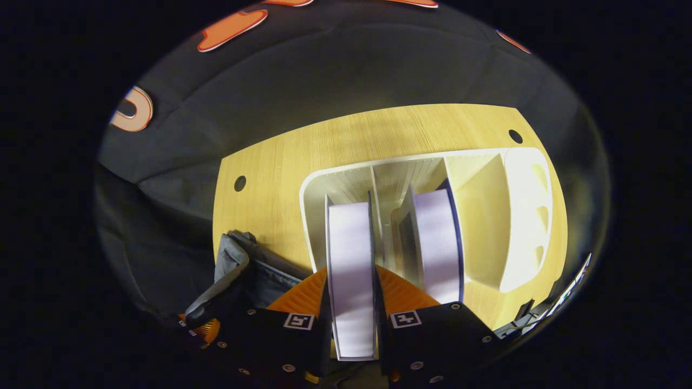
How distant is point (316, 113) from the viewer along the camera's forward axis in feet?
1.260

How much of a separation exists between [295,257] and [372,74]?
0.461m

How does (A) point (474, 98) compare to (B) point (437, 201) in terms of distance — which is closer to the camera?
(B) point (437, 201)

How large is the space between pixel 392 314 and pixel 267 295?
34.8cm

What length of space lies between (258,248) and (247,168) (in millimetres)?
269

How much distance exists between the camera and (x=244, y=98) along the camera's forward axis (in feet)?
0.827

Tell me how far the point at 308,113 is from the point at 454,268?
1.442 feet

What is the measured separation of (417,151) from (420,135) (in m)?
0.052

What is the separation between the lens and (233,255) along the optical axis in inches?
12.81

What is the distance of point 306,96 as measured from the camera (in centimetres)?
30.3

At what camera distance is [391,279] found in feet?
0.374

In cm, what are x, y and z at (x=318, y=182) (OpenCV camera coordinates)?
(-3.2, -2.1, 19.4)

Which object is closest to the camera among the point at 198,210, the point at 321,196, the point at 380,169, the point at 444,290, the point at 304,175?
the point at 444,290

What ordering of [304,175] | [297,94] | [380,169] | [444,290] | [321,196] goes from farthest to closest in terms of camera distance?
[304,175], [297,94], [321,196], [380,169], [444,290]

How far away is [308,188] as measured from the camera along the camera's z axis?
18.9 cm

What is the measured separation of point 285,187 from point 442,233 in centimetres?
37.5

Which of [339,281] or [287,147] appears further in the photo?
[287,147]

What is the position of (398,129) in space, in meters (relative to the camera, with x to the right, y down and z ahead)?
(0.125, -0.193, 0.381)

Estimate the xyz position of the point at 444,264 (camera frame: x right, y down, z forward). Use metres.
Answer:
(0.070, 0.053, 0.104)

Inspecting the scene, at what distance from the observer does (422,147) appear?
0.358 meters

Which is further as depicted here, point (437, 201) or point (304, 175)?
point (304, 175)

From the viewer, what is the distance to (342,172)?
0.594 feet

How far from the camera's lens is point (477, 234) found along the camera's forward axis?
0.763 ft
